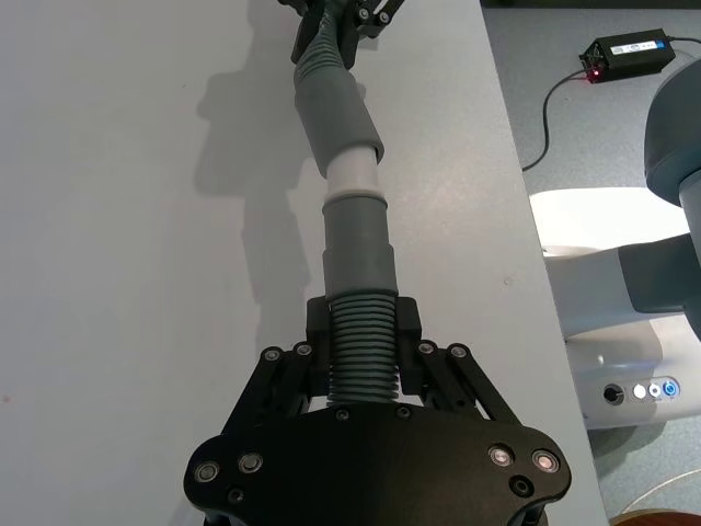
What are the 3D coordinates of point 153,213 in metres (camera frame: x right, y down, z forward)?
(-0.111, -0.029, 0.243)

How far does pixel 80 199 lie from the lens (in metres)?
0.240

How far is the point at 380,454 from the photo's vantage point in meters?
0.104

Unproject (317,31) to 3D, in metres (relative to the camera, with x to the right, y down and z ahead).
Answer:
(-0.014, -0.103, 0.189)

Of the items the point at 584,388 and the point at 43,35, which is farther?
the point at 584,388

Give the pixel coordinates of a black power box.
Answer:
(630, 49)

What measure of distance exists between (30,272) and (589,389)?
0.754 m

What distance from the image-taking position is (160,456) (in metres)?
0.201

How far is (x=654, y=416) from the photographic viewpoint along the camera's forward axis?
2.291ft

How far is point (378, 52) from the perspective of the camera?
284 millimetres

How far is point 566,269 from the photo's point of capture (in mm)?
646

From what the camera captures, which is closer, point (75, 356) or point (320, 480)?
point (320, 480)

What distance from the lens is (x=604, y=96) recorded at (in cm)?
120.0

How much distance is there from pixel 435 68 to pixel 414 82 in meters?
0.019

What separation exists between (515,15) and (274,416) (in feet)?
4.808

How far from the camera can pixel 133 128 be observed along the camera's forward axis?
258 millimetres

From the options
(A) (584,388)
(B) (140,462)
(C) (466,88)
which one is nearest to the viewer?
(B) (140,462)

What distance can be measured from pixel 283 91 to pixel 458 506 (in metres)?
0.254
